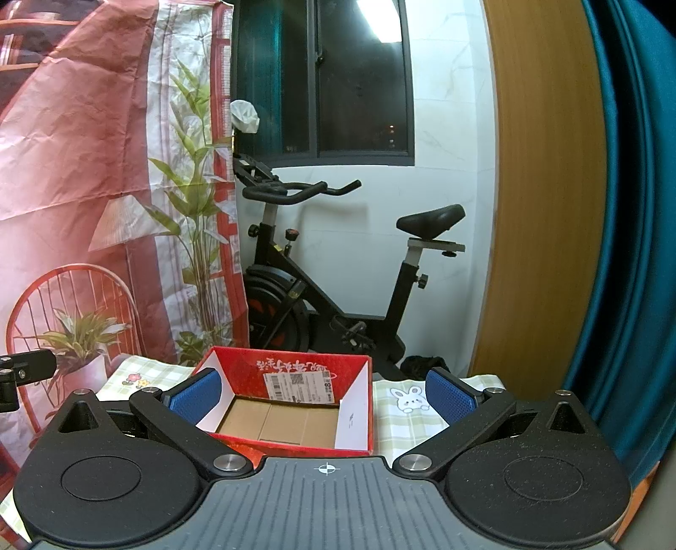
camera range to pixel (312, 263) ... 1.52 m
camera proximity pixel (358, 172) vs pixel (181, 321) ... Pixel (181, 321)
closer: pixel (405, 180) or pixel (186, 168) ... Pixel (186, 168)
